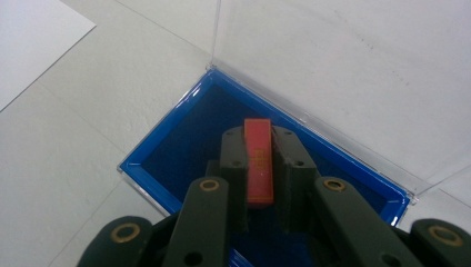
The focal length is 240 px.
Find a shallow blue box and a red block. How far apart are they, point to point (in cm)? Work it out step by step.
Shallow blue box: at (166, 162), depth ≈ 13.6 cm
Red block: at (257, 126), depth ≈ 10.5 cm
Difference in the image plane ≈ 5.2 cm
Depth difference = 13.6 − 10.5 = 3.1 cm
Total distance = √(difference in the image plane² + depth difference²) = √(5.2² + 3.1²) = 6.1 cm
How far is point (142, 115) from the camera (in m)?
0.166
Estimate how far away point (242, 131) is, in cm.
10.8
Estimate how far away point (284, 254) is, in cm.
11.7
